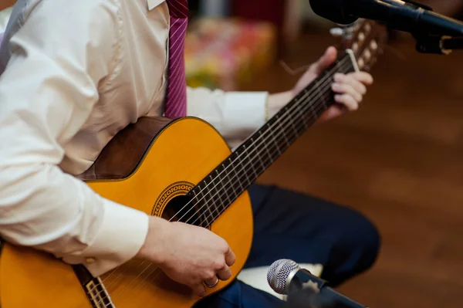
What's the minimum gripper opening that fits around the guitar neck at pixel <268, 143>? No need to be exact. 6 cm.
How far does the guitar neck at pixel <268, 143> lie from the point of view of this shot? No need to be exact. 170 cm.
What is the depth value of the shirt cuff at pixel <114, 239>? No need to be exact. 140 cm.
